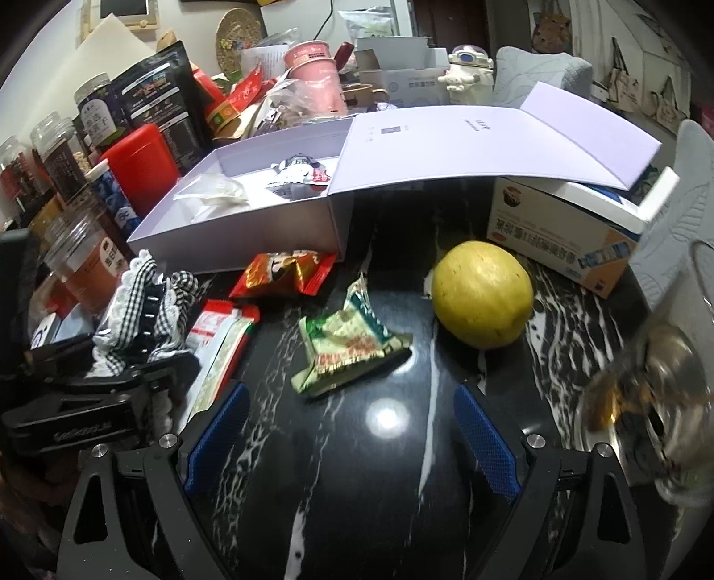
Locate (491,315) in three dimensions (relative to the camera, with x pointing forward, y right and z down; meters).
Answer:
(0.115, 0.064, 0.005)

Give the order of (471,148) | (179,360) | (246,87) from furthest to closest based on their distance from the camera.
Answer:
1. (246,87)
2. (471,148)
3. (179,360)

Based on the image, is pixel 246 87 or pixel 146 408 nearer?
pixel 146 408

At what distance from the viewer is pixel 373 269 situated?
7.94 inches

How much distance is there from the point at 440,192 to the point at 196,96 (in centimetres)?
39.0

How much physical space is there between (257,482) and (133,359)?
0.338ft

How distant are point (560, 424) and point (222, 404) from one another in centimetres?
17.0

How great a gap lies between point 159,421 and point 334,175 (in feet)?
0.660

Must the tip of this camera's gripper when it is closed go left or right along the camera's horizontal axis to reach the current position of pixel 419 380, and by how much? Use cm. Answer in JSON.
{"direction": "right", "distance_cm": 3.7}

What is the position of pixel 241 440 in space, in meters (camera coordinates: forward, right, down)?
(0.137, -0.064, 0.079)

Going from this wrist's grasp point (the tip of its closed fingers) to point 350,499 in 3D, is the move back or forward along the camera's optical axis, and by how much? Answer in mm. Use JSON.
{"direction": "back", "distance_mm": 18}

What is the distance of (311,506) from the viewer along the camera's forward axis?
0.111 meters

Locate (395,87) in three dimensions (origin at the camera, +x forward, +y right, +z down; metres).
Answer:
(0.421, 0.089, -0.435)

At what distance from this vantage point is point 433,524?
96 millimetres

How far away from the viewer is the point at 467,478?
107 millimetres

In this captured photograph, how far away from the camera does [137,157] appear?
227 millimetres

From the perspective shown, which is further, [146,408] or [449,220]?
[449,220]

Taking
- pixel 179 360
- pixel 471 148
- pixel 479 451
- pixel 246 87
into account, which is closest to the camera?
pixel 479 451

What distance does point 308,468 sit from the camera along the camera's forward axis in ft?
0.407

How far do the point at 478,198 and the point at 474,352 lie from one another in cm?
17.3

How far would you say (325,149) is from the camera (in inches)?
13.23

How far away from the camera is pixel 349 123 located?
30.4 centimetres

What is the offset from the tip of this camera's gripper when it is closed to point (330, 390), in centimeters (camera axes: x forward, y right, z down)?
(2.1, -1.3, 1.2)

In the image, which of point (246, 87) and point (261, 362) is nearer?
point (261, 362)

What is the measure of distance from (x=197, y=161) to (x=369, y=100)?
328 mm

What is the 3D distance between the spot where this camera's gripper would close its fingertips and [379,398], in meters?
0.025

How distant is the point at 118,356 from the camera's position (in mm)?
117
